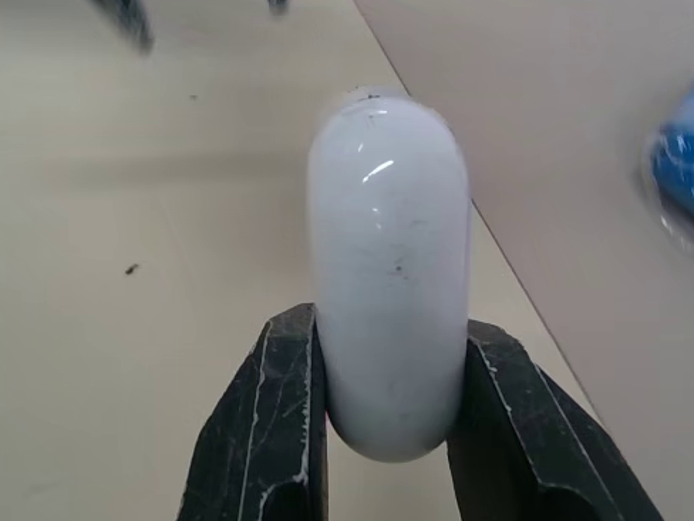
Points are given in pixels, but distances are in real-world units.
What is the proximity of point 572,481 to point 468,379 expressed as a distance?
21 millimetres

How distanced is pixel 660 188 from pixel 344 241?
0.905ft

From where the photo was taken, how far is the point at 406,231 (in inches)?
2.76

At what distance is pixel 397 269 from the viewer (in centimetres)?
7.0

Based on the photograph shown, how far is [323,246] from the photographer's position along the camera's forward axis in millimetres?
75

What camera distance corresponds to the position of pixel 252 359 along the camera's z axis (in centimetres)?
7.2

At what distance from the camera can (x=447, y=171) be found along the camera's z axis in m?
0.07

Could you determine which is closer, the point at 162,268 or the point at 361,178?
the point at 361,178

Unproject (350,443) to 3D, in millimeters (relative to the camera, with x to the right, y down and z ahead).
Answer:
(1, 26, 78)

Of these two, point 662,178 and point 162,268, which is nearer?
point 162,268

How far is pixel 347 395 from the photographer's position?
0.245 feet

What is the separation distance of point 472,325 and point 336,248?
0.03m

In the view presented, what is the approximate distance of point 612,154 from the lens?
1.013 feet

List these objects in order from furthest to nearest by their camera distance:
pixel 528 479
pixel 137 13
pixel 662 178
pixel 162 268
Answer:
1. pixel 662 178
2. pixel 162 268
3. pixel 137 13
4. pixel 528 479

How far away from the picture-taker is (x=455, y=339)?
7.5cm

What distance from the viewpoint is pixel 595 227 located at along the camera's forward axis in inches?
10.65

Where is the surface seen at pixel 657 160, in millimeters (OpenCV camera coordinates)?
(159, -51, 285)

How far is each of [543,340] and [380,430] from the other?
0.16 metres

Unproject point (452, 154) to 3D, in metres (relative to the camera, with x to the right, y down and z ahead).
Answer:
(0.014, -0.014, 0.075)

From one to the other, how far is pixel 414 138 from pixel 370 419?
0.122 feet

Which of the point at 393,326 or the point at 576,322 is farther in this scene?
the point at 576,322

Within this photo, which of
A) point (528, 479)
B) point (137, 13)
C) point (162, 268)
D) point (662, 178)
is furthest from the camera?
point (662, 178)

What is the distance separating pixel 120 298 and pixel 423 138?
0.432 ft
